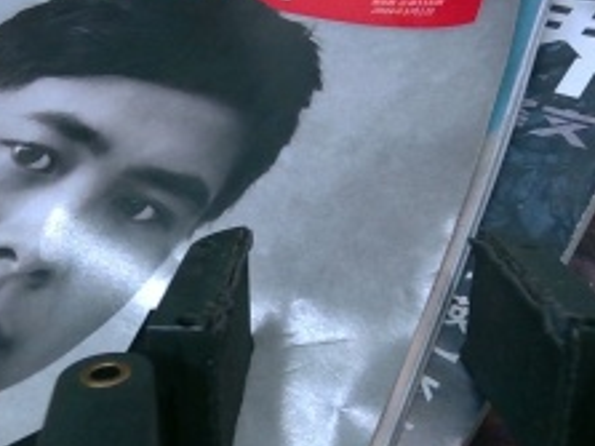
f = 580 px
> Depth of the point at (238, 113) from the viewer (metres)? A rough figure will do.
0.15 m
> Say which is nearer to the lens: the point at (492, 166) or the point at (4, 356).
The point at (4, 356)
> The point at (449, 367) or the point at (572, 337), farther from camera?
The point at (449, 367)
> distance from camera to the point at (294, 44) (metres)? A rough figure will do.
0.16 m
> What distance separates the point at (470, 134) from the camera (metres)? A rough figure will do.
0.13 m
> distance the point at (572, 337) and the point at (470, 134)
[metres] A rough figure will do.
0.08 m
